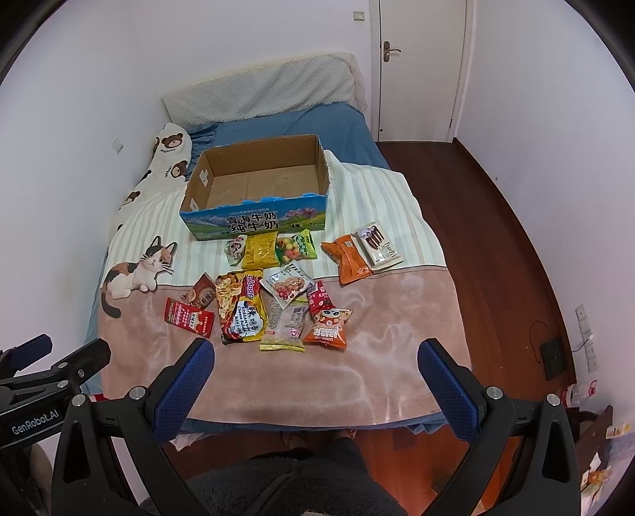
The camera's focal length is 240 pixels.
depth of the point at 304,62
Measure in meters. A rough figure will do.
Its depth is about 1.37 meters.
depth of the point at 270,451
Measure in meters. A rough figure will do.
Its depth is about 0.98 meters.
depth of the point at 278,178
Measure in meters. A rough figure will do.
Its depth is about 0.70 meters.
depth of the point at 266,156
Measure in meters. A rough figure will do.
Its depth is about 0.68 meters.
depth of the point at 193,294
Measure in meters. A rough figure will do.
Its depth is about 0.56 meters.
